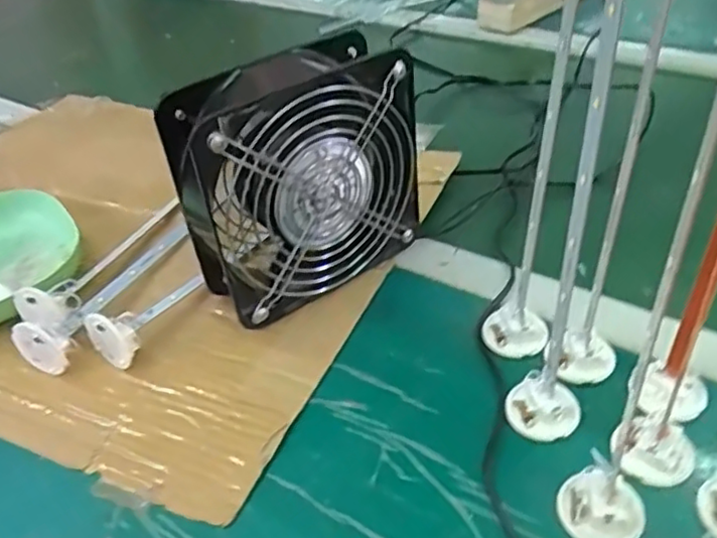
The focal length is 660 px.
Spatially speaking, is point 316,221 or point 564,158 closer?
point 316,221

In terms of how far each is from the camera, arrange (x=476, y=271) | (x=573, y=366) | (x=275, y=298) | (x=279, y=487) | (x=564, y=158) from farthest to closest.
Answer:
(x=564, y=158) → (x=476, y=271) → (x=275, y=298) → (x=573, y=366) → (x=279, y=487)

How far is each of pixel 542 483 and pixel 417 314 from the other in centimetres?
13.9

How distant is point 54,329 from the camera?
417 mm

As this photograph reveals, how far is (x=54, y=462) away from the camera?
14.74 inches

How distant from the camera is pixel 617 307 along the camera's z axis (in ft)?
1.395

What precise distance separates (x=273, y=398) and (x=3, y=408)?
0.176 m

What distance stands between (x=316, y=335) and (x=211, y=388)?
7.3 centimetres

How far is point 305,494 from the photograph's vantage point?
34.0 centimetres

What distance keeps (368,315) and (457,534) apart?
159mm

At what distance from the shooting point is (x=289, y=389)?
387mm

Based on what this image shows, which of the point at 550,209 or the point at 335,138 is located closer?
the point at 335,138

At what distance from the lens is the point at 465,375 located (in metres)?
0.389

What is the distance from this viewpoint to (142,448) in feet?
1.208

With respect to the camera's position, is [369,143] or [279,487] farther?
[369,143]

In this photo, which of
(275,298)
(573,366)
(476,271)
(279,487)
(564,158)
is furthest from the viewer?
(564,158)

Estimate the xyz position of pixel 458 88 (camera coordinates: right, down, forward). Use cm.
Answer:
(10.9, -19.7, 71.5)

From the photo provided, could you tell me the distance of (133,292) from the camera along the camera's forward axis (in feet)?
1.540

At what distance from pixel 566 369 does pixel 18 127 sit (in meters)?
0.609

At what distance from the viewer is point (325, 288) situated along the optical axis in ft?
1.453

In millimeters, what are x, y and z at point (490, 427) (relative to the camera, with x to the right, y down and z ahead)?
(72, 87, 358)

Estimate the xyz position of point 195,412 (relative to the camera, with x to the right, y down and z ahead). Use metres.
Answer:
(-0.094, 0.083, 0.380)

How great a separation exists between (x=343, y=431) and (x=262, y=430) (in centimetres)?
4.5
